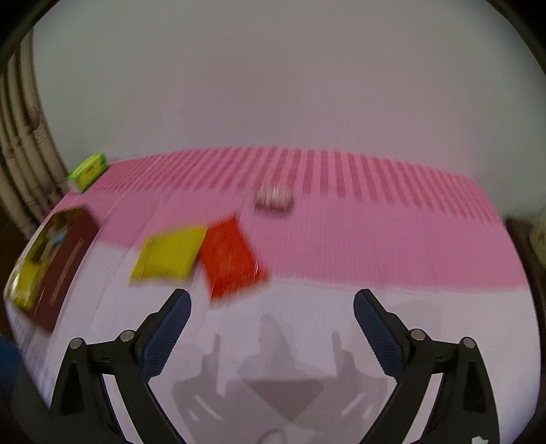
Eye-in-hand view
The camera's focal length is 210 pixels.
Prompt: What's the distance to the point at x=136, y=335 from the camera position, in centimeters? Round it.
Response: 6 cm.

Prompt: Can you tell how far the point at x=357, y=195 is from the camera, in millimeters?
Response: 285 mm.

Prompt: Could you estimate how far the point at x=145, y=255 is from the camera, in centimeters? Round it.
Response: 23 cm.

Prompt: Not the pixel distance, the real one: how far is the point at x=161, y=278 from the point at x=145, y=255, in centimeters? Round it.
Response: 5 cm.

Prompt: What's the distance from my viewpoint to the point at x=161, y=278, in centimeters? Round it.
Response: 21 cm.

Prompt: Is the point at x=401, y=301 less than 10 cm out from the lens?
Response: No.

